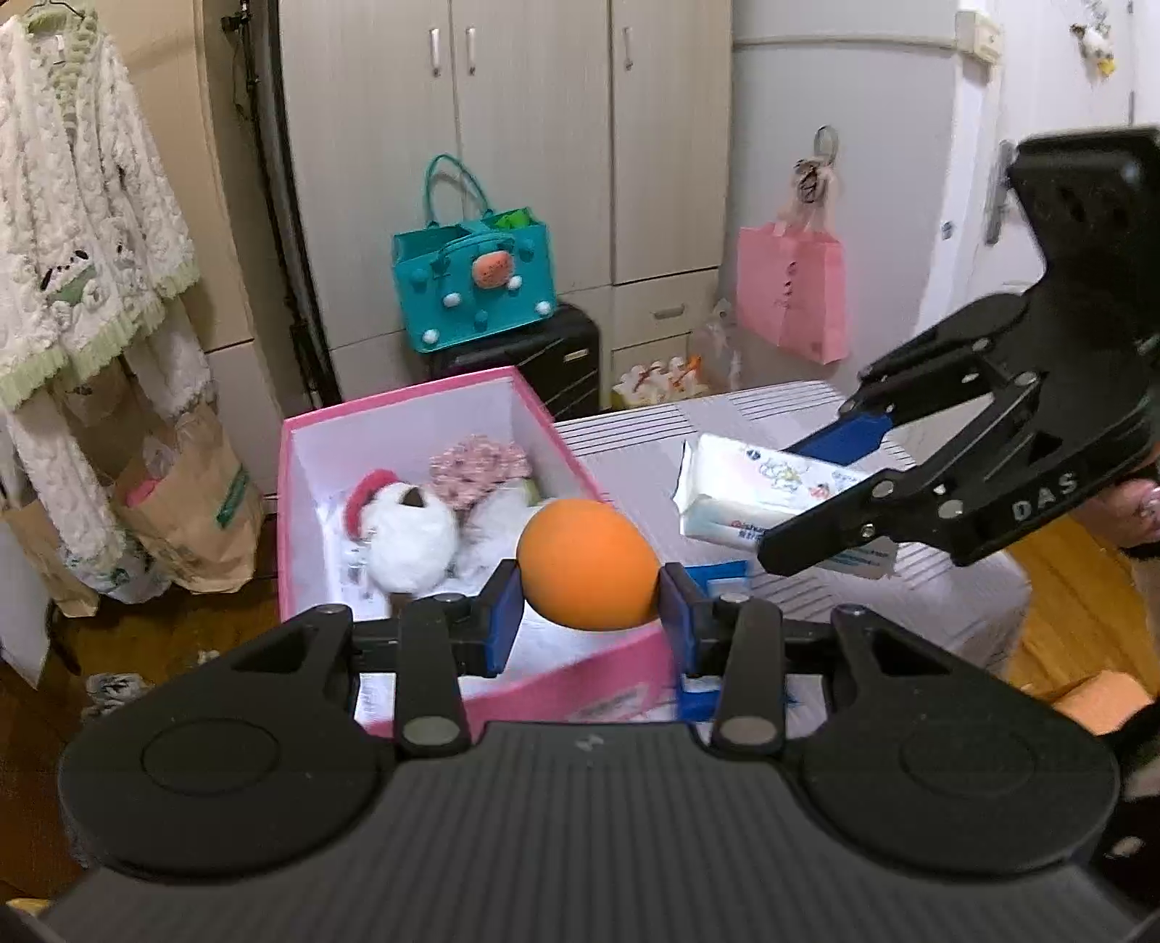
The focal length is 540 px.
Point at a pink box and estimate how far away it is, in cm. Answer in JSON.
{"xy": [407, 410], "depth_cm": 43.1}
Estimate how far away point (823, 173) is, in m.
0.917
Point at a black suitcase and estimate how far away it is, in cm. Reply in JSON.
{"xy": [559, 356], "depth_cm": 105.1}
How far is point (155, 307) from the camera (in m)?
0.732
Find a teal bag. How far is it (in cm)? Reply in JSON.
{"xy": [472, 283], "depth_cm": 92.4}
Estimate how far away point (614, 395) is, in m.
1.454
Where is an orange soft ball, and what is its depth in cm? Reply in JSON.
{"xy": [588, 563], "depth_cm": 14.3}
